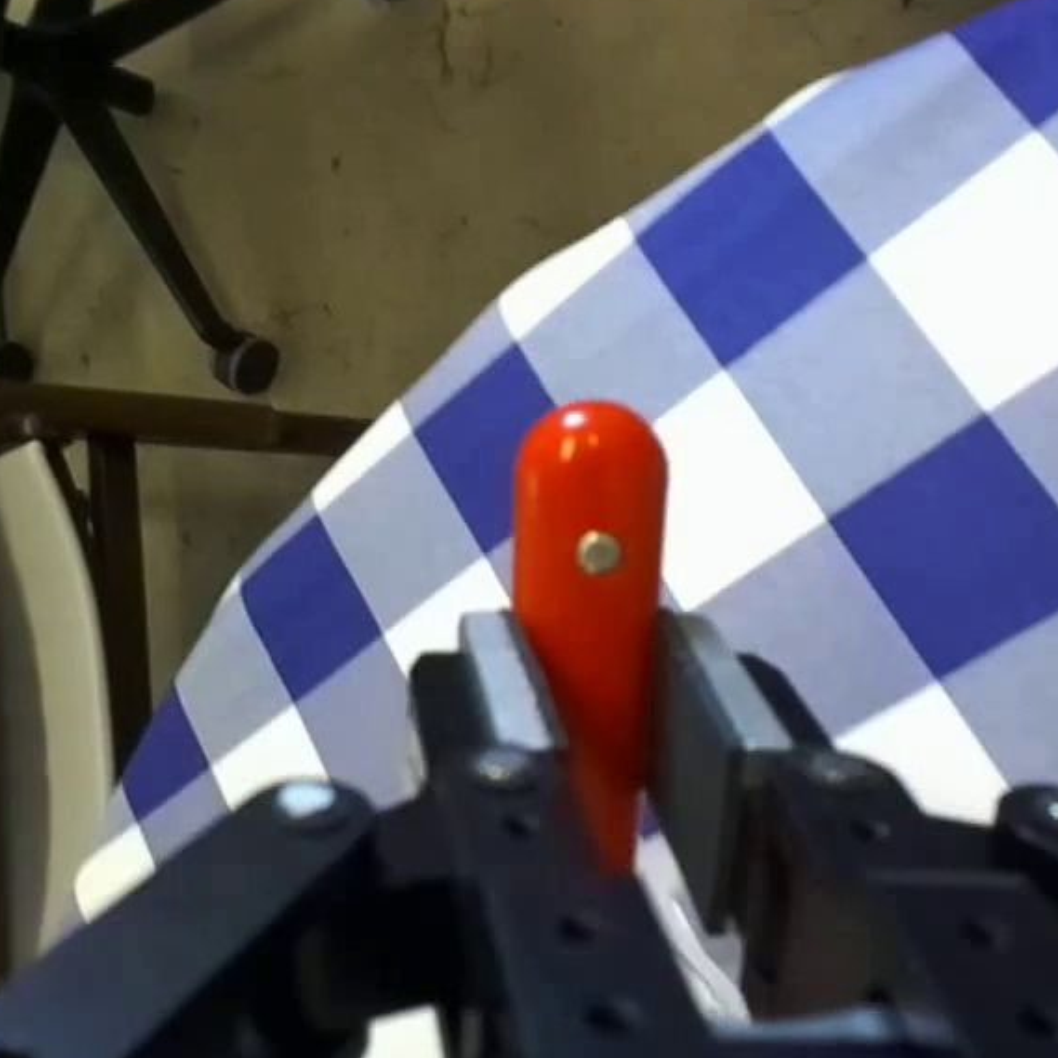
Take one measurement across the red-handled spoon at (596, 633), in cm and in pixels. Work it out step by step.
Actual size ~ 1.6 cm
Edges: (522, 630), (656, 637)
Apparent size = sqrt((656 - 522)**2 + (637 - 630)**2) = 134 px
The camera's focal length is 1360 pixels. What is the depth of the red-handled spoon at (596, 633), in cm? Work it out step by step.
Depth = focal length * actual size / apparent size = 1360 * 1.6 / 134 = 16.2 cm
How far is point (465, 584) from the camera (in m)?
0.386
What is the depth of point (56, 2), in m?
1.337
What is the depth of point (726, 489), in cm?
33.5
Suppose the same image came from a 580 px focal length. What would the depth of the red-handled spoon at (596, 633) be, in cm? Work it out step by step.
Depth = focal length * actual size / apparent size = 580 * 1.6 / 134 = 6.9 cm
